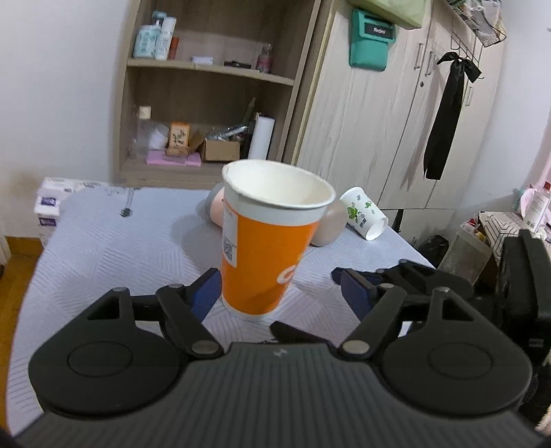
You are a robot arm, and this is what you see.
Q: Estimate the camera's range to the black ribbon.
(A) 17.6 centimeters
(B) 36.4 centimeters
(C) 75.0 centimeters
(D) 8.5 centimeters
A: C
Q: Please tell me whether the wardrobe or the orange paper cup located at (274,204) is farther from the camera.
(A) the orange paper cup
(B) the wardrobe
A: B
Q: Measure the width of the small white cup located at (366,218) from the image.
(A) 5.8 centimeters
(B) 10.7 centimeters
A: A
Q: How far does the camera sit from the small white cup located at (366,218)?
(A) 191.4 centimeters
(B) 19.9 centimeters
(C) 42.3 centimeters
(D) 90.0 centimeters
A: C
